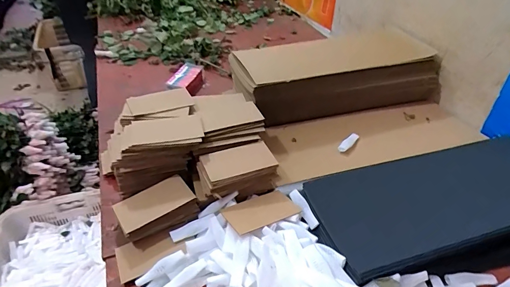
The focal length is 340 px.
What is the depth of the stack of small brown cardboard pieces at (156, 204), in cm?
65.8
